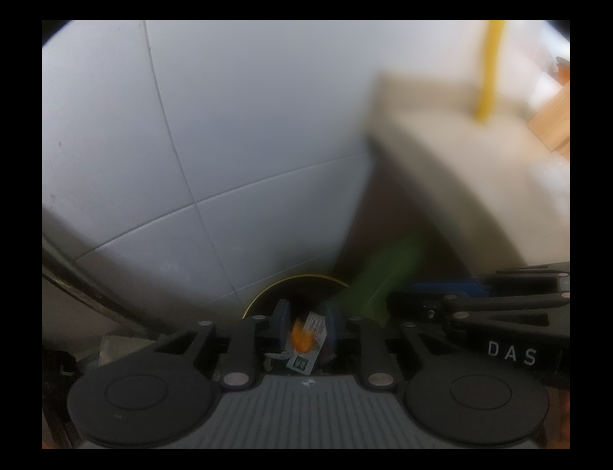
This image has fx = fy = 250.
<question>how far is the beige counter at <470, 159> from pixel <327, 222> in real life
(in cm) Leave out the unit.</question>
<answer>24.0</answer>
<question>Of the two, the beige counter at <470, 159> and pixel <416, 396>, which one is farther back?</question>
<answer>beige counter at <470, 159></answer>
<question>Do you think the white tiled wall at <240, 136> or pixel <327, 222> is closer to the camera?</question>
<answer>white tiled wall at <240, 136></answer>
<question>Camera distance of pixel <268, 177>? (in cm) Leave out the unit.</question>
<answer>25.4</answer>
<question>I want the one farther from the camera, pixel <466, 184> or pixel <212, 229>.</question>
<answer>pixel <212, 229></answer>
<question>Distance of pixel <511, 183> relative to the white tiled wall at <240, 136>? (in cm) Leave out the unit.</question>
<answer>27.7</answer>
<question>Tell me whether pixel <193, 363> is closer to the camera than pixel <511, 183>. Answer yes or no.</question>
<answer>yes</answer>
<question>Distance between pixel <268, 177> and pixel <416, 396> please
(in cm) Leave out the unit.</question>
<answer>24.5</answer>
